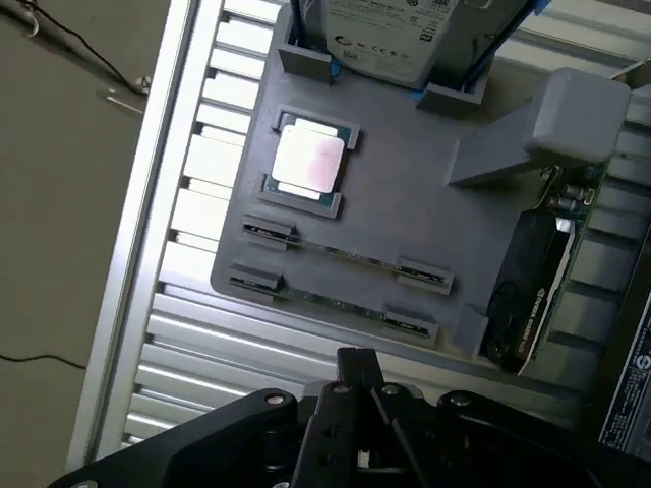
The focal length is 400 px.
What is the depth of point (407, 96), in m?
0.28
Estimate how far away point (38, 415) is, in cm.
123.0
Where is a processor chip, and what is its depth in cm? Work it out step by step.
Pixel: (308, 155)
Edge pixels: (276, 151), (338, 168)
Size in the image = √((338 - 276)² + (168 - 151)²) = 64 px
Actual size ≈ 4.2 cm
Distance = focal length × actual size / size in the image = 400 × 4.2 / 64 = 26.2 cm
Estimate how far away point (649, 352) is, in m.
0.27
